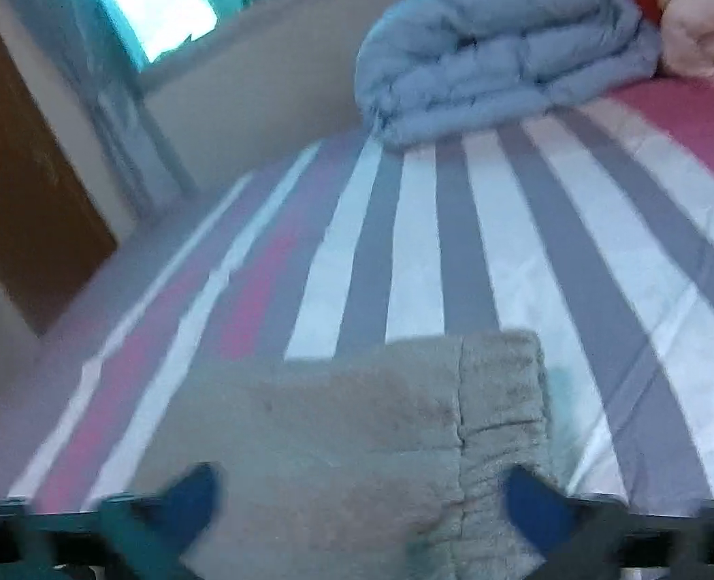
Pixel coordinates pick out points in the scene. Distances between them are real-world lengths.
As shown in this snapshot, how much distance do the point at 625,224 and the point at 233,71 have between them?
5.449ft

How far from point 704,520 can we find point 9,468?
0.729 metres

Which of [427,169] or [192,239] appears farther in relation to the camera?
[192,239]

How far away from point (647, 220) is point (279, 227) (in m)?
0.553

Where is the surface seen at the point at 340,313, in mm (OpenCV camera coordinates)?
(-16, 22, 487)

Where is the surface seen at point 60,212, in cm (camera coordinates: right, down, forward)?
(-132.5, -38.8, 199.8)

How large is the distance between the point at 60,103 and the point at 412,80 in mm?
1690

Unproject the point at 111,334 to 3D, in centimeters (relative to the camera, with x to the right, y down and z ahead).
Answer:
(-39.8, 6.3, 75.7)

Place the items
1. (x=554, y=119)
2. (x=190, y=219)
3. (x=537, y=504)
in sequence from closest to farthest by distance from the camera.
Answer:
(x=537, y=504)
(x=554, y=119)
(x=190, y=219)

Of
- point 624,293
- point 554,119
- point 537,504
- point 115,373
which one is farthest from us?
point 554,119

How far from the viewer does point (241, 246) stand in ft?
2.650

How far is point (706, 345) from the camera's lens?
0.892 feet

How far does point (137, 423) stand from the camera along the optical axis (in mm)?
488

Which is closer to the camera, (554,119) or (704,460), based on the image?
(704,460)

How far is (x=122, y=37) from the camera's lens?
1827 millimetres

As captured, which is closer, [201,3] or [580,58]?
[580,58]

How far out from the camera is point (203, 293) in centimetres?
71.0

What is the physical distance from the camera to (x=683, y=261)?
349 millimetres

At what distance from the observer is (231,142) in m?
1.821

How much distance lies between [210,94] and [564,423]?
1.831m

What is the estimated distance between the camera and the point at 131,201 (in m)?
1.887

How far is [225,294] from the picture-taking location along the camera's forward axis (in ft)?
2.176

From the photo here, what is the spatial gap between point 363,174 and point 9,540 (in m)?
0.828
